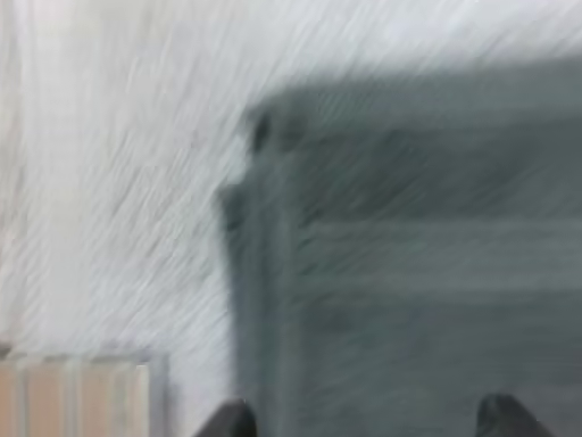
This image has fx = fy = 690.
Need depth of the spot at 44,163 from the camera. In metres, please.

0.251 m

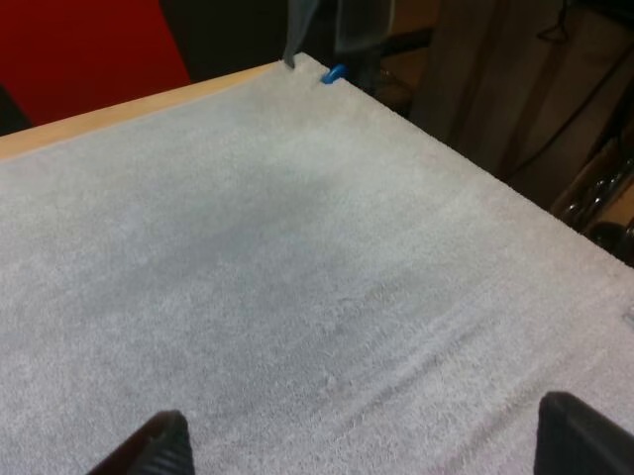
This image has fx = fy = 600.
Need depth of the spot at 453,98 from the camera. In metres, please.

1.824 m

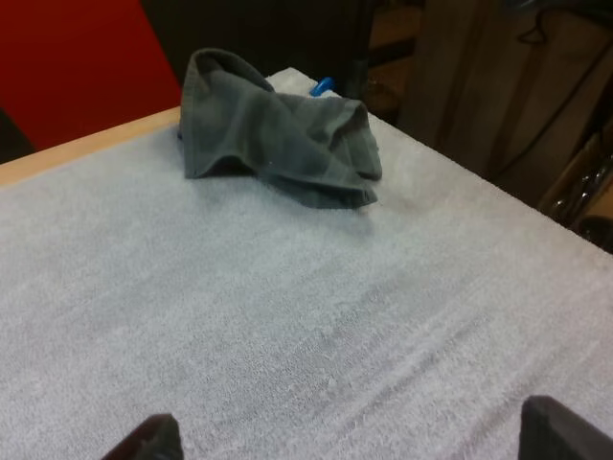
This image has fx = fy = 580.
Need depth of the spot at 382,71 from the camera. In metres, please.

2.226 m

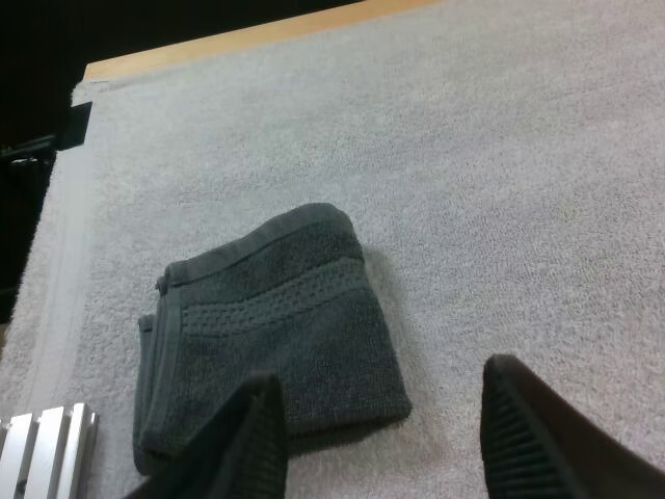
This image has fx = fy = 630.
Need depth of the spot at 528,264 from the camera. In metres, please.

0.416 m

